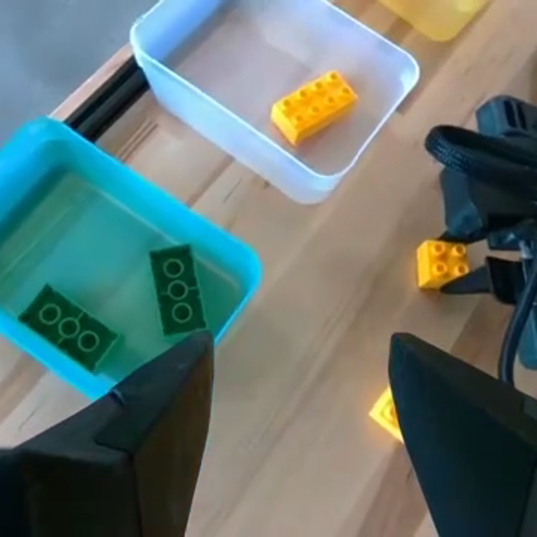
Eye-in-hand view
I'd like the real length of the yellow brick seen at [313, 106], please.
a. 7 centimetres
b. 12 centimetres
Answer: a.
